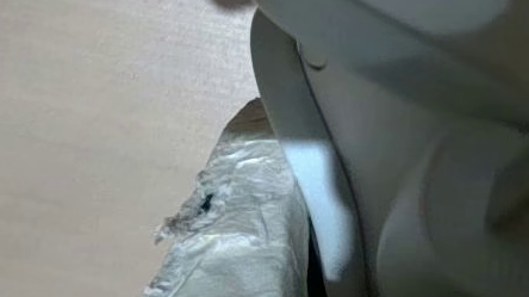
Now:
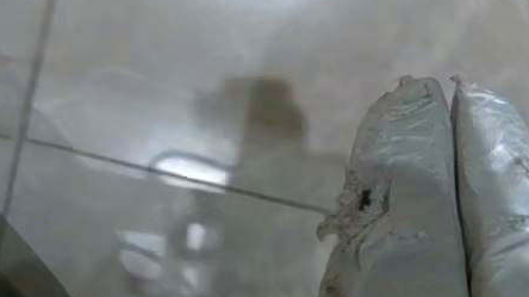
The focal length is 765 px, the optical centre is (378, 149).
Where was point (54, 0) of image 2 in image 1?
out of view
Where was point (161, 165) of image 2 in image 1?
out of view
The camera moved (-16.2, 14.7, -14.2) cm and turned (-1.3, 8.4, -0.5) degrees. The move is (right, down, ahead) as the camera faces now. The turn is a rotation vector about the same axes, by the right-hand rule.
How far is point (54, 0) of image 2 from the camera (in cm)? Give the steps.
Same point in image 1: out of view, so can't triangulate
Estimated depth ≈ 58.6 cm
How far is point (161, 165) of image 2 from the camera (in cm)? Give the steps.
Same point in image 1: out of view, so can't triangulate
Estimated depth ≈ 62.6 cm
